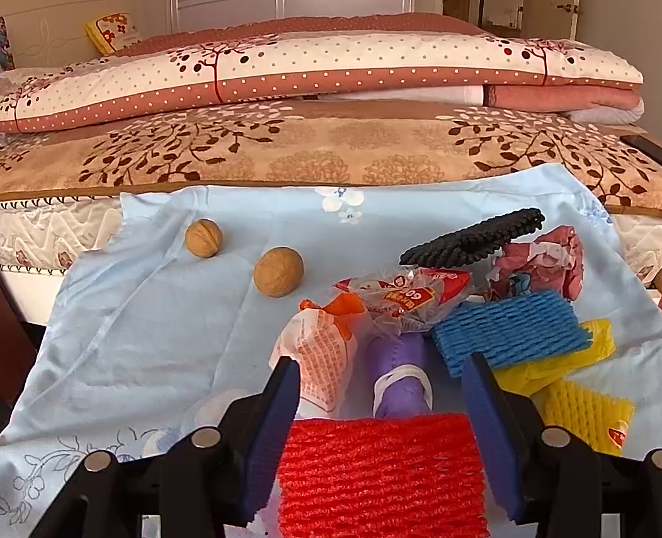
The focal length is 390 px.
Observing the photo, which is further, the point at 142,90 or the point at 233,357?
the point at 142,90

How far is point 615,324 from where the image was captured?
9.59 inches

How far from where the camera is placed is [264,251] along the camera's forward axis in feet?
1.115

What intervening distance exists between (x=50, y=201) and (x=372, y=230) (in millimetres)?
590

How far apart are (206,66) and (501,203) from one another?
59.9 cm

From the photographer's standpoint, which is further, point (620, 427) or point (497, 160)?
point (497, 160)

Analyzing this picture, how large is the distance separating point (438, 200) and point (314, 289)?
17.1cm

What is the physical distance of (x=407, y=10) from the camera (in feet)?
7.019

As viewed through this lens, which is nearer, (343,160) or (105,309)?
(105,309)

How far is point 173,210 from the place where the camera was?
37.0cm

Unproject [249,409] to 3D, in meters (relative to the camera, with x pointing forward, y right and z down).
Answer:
(0.091, -0.021, 0.035)

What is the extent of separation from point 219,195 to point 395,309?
0.255 m

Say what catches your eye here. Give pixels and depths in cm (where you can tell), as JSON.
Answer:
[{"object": "purple wrapper", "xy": [401, 371], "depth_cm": 18.8}, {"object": "red foam net", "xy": [382, 478]}, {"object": "blue net", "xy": [508, 330]}, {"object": "white-and-orange packet", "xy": [319, 359], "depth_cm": 18.4}, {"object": "clear red-printed wrapper", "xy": [411, 299]}]

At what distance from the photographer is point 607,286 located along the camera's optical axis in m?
0.279

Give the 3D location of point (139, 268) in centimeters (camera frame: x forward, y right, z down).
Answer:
(31.6, -17.1, 0.0)

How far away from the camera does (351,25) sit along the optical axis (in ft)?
4.343

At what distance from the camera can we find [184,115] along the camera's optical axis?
2.237ft

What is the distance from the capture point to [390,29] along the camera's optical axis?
125.9 centimetres
